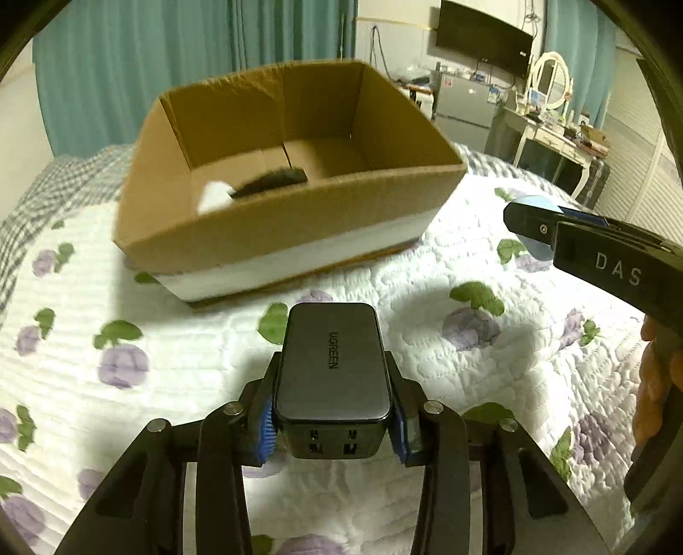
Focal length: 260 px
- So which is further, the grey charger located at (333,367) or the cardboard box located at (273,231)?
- It would be the cardboard box.
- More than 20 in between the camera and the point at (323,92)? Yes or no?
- no
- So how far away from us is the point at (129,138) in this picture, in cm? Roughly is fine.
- About 77 cm from the camera.
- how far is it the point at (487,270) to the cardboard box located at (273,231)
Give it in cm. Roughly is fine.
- Somewhere around 19 cm.
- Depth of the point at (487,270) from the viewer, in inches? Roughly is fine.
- Estimated at 8 in.
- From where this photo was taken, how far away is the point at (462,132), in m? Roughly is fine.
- I'd say 1.29 m.
